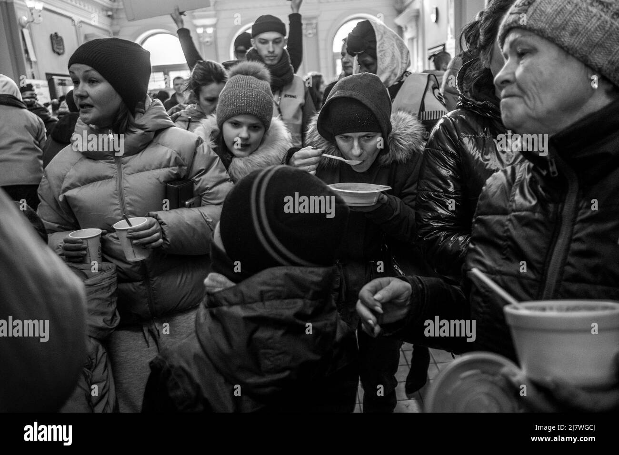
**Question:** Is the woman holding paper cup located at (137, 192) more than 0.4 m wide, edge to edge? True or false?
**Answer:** True.

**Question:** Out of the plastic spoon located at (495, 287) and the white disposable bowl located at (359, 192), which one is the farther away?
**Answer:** white disposable bowl

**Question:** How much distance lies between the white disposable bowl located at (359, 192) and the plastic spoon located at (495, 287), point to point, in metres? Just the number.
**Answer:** 0.72

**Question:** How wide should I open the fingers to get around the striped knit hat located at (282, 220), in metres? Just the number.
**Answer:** 0.23

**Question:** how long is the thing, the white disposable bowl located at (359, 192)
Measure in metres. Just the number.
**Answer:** 0.15

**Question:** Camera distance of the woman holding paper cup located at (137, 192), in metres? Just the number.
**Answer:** 1.77

